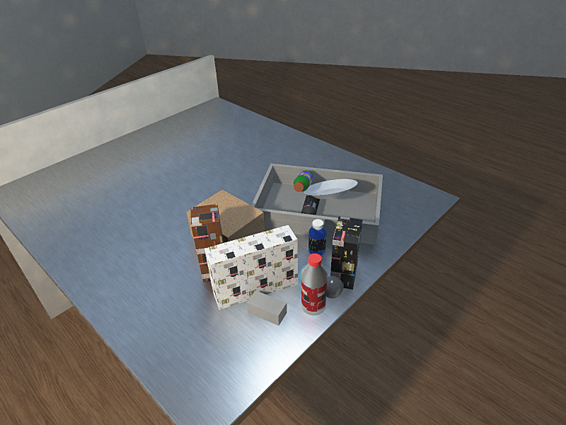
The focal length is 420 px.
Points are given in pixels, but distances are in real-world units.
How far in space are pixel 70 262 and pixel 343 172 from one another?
2.879ft

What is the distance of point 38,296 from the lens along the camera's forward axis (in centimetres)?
182.4

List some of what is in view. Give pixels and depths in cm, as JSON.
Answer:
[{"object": "plate", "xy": [330, 188], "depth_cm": 137.4}, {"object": "box", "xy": [346, 250], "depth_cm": 102.3}, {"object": "bottle", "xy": [303, 180], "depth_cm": 129.6}]

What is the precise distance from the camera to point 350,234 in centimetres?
102.8

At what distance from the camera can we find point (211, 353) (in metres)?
0.967

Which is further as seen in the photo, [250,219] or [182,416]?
[250,219]

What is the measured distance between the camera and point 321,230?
3.802 ft

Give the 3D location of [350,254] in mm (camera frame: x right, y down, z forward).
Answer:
(165, 103, 1028)

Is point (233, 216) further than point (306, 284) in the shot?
Yes

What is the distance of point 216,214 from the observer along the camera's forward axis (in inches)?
40.88

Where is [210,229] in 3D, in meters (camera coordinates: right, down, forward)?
(-0.177, 0.042, 1.029)

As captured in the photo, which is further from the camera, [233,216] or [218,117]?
[218,117]

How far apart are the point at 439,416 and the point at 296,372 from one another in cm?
54.8

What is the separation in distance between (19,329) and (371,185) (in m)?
1.662

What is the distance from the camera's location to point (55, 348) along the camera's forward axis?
1799mm

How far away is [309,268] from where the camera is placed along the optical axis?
96.8 cm

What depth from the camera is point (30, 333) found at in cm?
186.2

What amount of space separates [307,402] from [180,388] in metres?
0.826
